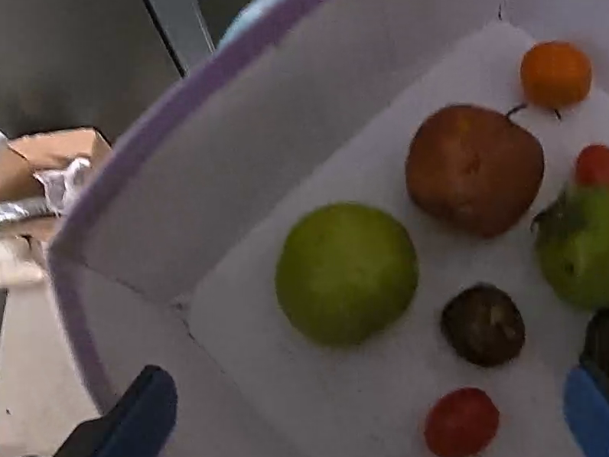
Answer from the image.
Quick check: width of the brown apple in cm?
Looks like 6.0 cm.
Work out how far the brown apple is from the camera's viewpoint. Use cm.
18.8 cm or so.
